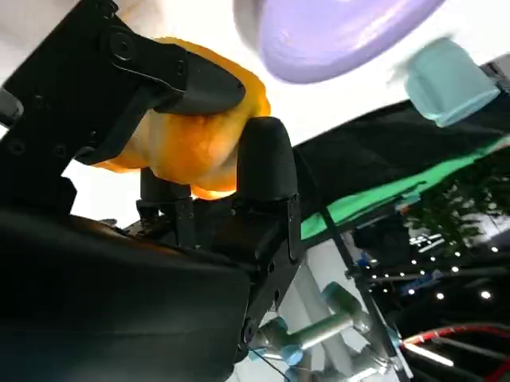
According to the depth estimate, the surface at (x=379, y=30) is 11.8 inches from the camera.
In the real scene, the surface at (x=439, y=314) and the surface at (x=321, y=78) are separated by 216.0 inches, point to point.
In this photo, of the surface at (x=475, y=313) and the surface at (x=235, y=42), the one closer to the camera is the surface at (x=235, y=42).
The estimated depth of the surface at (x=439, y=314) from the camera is 184.1 inches.
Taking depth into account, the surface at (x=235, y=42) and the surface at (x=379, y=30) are 5.9 inches apart.
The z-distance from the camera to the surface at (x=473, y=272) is 175.9 inches.
